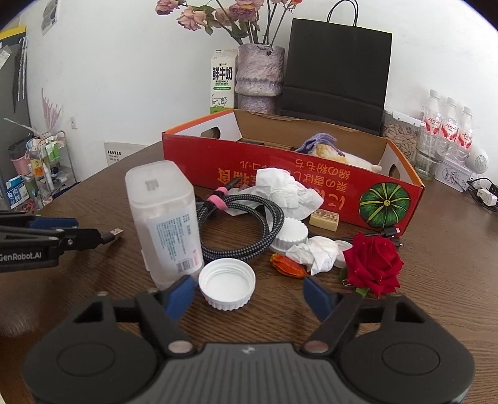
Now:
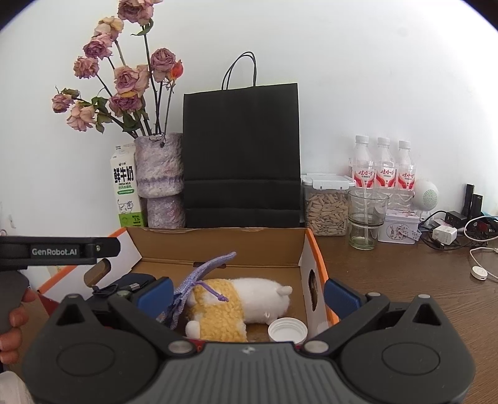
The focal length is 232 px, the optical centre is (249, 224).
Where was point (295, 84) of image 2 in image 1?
[390, 34]
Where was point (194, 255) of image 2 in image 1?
[292, 142]
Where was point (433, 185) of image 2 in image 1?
[485, 153]
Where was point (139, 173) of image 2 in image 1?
[241, 73]
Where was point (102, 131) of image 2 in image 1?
[210, 33]
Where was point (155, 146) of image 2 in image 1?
[262, 53]
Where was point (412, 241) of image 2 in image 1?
[461, 189]
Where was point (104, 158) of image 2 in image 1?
[196, 60]
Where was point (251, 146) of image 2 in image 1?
[348, 71]
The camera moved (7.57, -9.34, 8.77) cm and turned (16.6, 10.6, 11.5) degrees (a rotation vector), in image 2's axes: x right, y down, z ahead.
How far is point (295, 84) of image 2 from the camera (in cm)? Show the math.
Same point in image 1: (390, 34)
Lens distortion: too large to triangulate
Depth ≈ 38.3 cm
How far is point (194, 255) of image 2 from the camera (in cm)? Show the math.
Same point in image 1: (292, 142)
Lens distortion: too large to triangulate
Depth ≈ 39.1 cm
